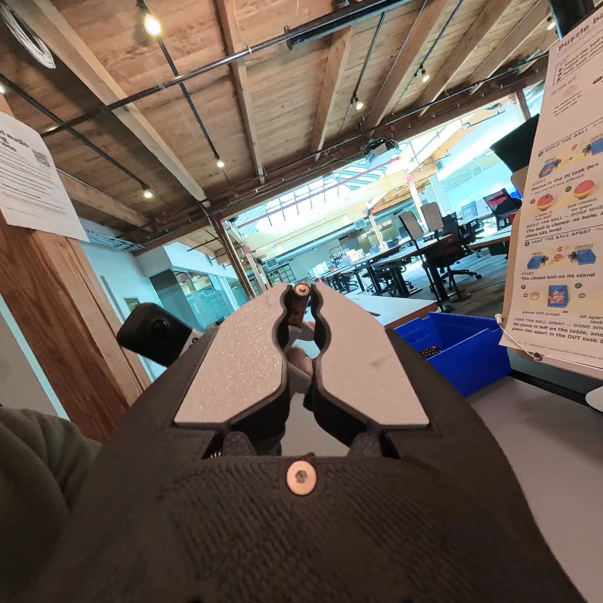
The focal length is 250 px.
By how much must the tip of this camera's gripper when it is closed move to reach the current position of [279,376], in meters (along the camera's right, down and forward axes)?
(-0.007, 0.031, -0.069)

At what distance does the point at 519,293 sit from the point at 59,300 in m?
1.106

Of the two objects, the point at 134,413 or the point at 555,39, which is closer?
the point at 134,413

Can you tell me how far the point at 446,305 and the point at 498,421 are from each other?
3.167 metres

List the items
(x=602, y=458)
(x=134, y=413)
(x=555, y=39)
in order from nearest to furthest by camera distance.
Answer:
(x=134, y=413) → (x=602, y=458) → (x=555, y=39)

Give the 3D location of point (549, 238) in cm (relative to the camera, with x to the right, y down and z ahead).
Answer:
(32.1, -8.1, 32.7)

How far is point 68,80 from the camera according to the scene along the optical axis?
7.400ft

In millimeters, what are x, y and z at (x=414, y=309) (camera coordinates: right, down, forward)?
(411, 29, 924)

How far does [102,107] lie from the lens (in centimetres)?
214.5

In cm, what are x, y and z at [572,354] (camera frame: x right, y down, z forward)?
(30.5, 6.0, 28.5)

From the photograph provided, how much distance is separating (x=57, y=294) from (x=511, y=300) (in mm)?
1107

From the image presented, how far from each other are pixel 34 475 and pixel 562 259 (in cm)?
67.7

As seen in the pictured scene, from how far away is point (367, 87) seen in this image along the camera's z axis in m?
4.154

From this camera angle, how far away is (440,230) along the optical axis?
12.309ft

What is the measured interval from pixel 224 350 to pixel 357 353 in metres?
0.044

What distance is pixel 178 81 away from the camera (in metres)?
2.181

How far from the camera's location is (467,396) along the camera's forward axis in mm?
458

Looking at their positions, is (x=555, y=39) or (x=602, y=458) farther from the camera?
(x=555, y=39)

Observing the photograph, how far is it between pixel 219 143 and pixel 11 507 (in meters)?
4.638

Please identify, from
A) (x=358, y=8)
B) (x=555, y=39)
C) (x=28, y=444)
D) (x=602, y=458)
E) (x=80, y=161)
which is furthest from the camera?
(x=555, y=39)

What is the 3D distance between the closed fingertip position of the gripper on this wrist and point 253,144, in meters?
4.472

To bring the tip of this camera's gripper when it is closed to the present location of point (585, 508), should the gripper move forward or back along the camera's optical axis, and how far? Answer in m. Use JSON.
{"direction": "forward", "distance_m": 0.102}

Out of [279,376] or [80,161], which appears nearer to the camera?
[279,376]

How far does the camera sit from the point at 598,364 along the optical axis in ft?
0.855

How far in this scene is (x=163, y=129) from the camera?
126.50 inches

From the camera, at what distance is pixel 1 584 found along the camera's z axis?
0.236m

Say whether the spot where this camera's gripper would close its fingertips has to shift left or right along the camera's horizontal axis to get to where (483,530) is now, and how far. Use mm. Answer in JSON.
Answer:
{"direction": "right", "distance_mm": 31}
